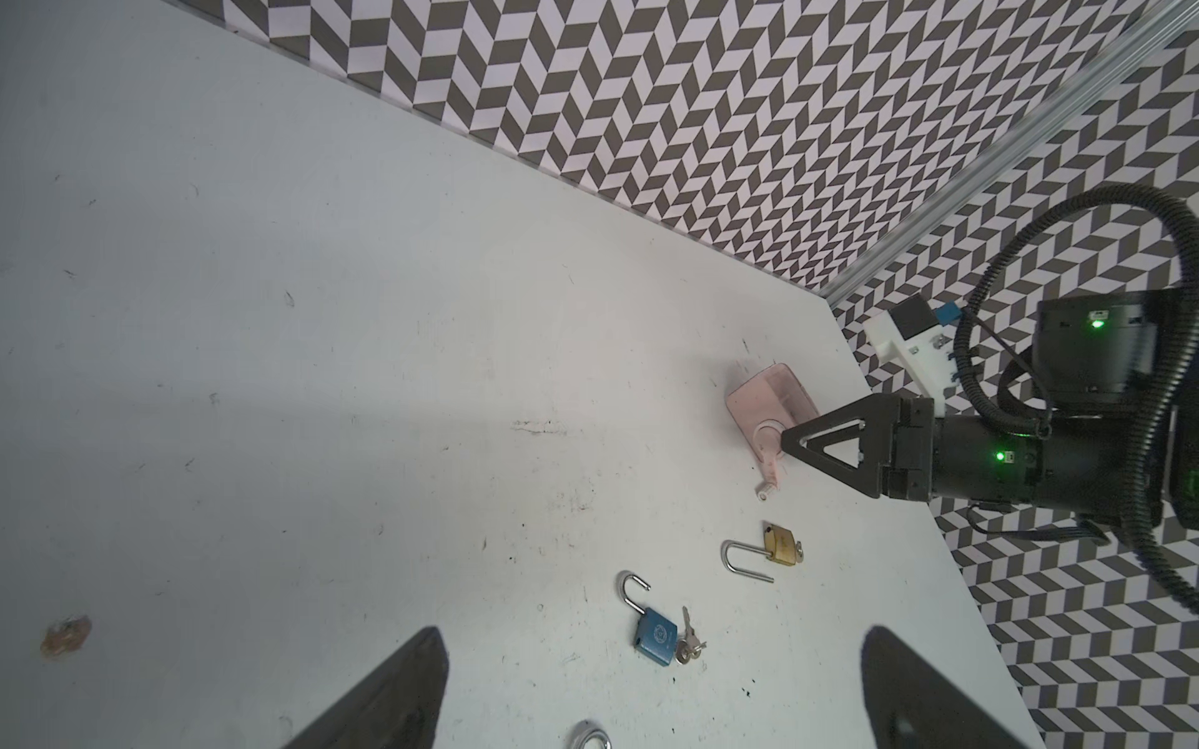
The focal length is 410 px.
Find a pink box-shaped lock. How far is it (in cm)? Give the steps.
Position in the image: (772, 401)
Edge pixels: (746, 439), (816, 408)
Span in the image = sqrt((816 - 746)^2 + (439 - 408)^2) = 77 px
Real span ≈ 7.5 cm
Distance from the camera = focal length * real span / span in the image = 410 * 7.5 / 77 = 39.9 cm
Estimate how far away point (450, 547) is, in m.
0.229
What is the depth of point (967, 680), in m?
0.460
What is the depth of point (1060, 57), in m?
0.508
